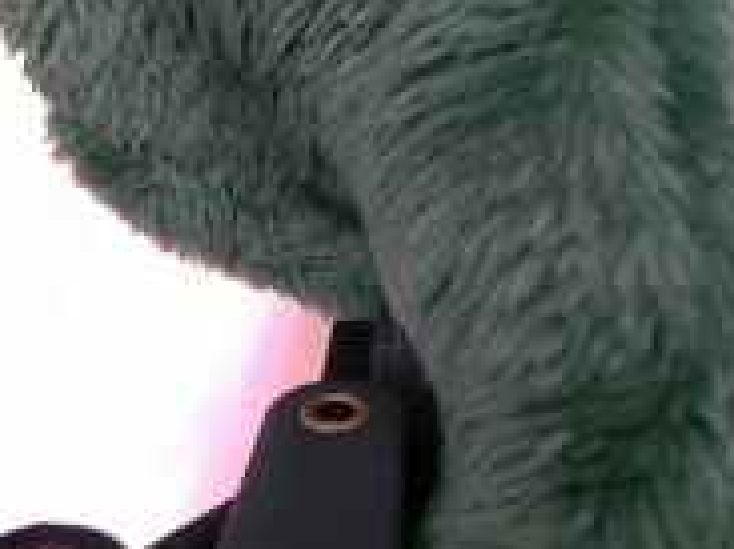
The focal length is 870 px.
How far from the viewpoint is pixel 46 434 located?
235 mm

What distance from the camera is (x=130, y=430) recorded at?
234mm

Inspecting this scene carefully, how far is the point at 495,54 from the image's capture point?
0.066 meters

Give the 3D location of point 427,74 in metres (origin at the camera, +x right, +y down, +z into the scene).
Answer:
(0.005, -0.016, 0.068)

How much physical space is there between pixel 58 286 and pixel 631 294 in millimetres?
210

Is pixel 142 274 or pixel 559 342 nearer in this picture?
pixel 559 342

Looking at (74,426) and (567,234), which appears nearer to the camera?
(567,234)

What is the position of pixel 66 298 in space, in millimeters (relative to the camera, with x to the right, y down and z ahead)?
(-80, 6, 244)

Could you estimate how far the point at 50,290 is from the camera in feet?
0.805

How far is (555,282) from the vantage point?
63 mm

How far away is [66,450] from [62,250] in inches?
2.13

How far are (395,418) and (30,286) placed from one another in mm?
191

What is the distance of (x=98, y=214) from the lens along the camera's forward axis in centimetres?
24.9

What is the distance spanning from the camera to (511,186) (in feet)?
0.213

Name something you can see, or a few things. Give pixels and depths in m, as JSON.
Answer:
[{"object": "green plush toy", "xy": [599, 238], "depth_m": 0.063}]

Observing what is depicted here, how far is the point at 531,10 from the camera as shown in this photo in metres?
0.065

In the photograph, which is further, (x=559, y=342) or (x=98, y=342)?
(x=98, y=342)

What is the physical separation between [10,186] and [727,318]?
23.2 cm
